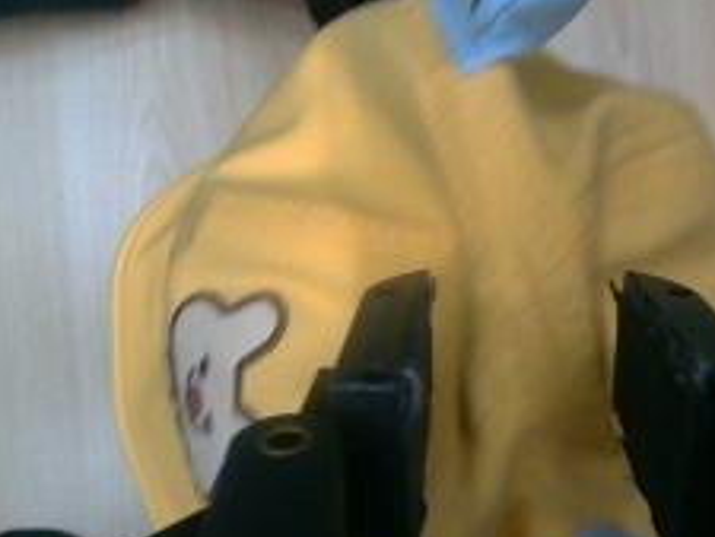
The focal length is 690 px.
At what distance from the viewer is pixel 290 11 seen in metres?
0.403

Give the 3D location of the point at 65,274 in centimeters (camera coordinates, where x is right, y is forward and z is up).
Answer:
(-15.0, 38.4, -0.4)

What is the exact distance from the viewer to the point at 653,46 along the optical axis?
1.340ft

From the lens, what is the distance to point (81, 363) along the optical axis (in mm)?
379

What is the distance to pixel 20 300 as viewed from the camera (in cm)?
38.2

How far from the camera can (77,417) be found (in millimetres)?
377

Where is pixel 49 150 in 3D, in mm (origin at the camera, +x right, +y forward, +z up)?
(-159, 391, 61)

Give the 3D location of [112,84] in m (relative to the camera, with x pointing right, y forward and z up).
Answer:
(-0.128, 0.395, 0.098)

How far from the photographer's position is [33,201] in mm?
388

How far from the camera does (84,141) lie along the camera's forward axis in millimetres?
392

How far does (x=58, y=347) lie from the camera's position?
14.97 inches

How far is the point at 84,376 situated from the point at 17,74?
16.2 cm

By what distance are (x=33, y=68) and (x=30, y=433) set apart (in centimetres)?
19.1

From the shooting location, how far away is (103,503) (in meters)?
0.373
